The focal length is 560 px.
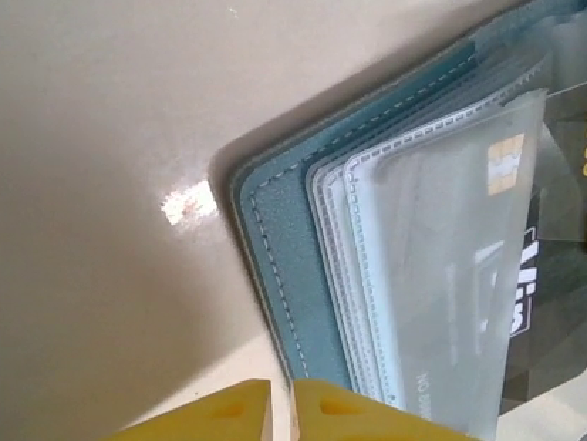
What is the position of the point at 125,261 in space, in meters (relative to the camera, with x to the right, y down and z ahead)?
(-0.025, 0.006, 0.082)

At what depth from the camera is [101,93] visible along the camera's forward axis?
7.1 cm

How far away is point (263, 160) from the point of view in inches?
3.53

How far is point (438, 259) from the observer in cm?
10.9

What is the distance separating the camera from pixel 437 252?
0.11m

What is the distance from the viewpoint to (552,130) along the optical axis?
0.11 m

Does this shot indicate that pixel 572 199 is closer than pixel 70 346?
No

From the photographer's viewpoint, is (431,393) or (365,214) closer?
(365,214)

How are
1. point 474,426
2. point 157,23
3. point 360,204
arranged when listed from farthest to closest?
point 474,426, point 360,204, point 157,23

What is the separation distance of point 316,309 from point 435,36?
0.06 meters

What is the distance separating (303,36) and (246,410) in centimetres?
5.7

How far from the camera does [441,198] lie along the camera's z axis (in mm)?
103

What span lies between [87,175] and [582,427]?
0.26 metres

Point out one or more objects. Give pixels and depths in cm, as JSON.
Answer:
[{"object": "card holder", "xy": [269, 242], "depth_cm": 9.4}]

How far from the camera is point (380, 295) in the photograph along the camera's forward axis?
0.11 meters

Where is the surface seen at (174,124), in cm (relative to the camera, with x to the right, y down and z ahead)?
(-1.7, -1.4, 7.9)

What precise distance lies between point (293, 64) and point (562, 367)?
115 millimetres

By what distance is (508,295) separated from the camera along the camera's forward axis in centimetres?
12.4
